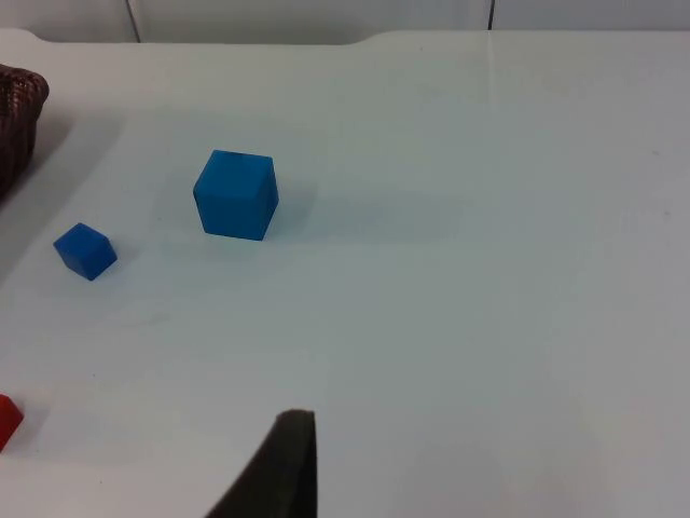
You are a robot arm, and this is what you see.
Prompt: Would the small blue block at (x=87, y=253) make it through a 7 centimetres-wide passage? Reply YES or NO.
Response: YES

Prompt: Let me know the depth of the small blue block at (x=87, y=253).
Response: 49.8 centimetres

